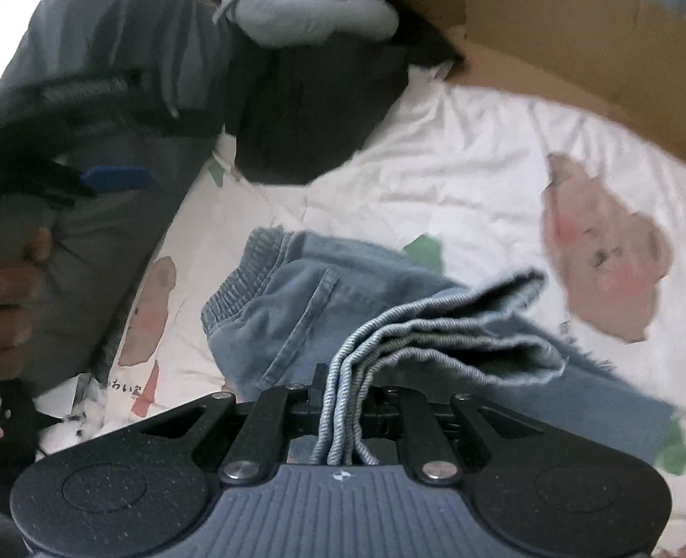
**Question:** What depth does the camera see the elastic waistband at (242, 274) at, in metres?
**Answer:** I'd say 0.366 metres.

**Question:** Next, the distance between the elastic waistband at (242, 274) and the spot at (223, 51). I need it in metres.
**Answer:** That's roughly 0.346 metres.

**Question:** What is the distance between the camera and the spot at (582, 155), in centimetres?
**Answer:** Around 33.4 centimetres.

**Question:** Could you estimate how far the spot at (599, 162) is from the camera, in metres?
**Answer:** About 0.325 metres.

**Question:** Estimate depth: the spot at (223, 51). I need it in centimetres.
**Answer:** The depth is 39.5 centimetres.

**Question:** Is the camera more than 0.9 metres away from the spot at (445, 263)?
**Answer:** No

